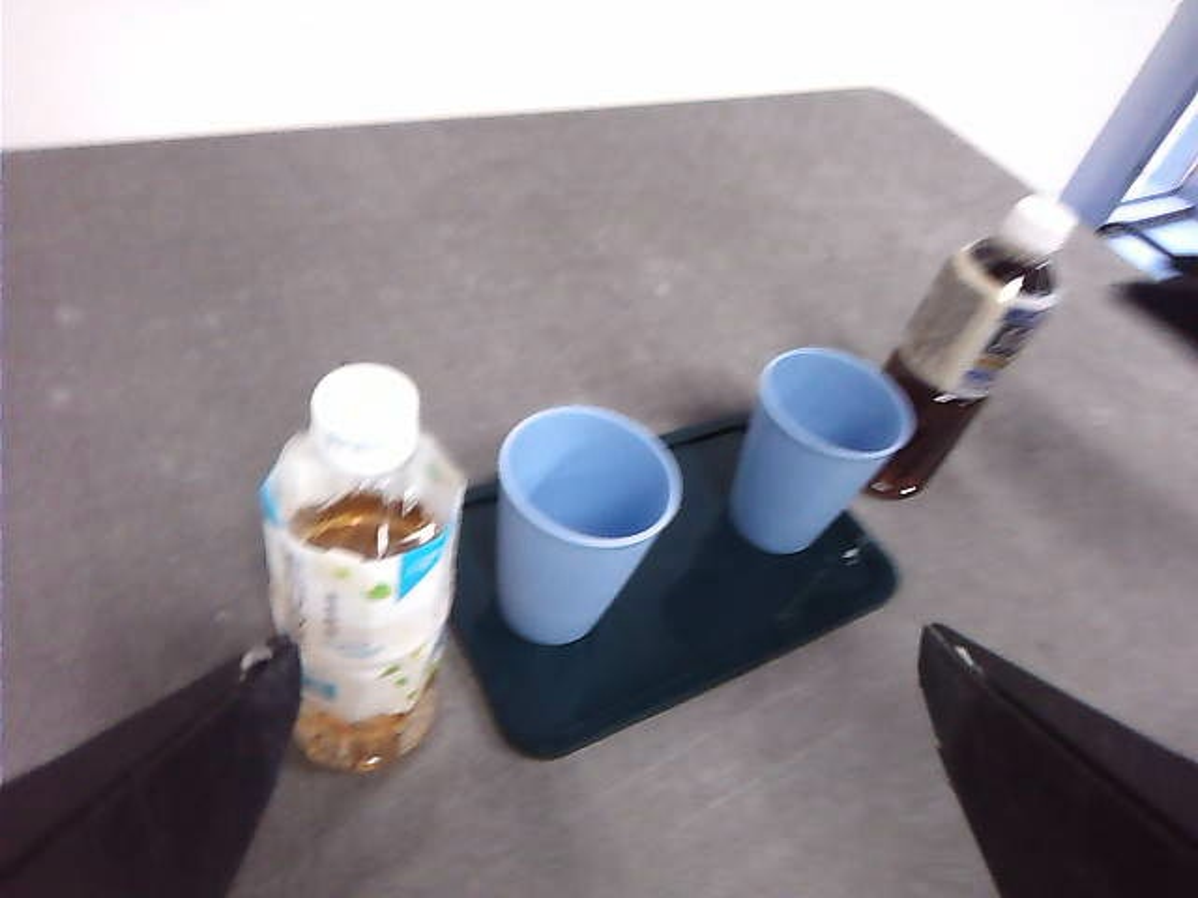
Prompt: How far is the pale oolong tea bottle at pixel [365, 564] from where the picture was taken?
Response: About 26.7 cm.

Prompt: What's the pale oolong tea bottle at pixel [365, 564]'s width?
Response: I'd estimate 6.2 cm.

